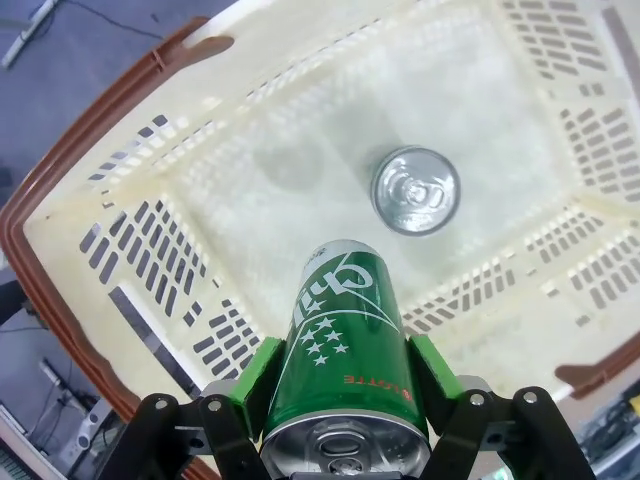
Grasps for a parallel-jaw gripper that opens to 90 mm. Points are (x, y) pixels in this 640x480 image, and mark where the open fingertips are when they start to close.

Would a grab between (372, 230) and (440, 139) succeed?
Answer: Yes

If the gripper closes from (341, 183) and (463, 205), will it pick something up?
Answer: Yes

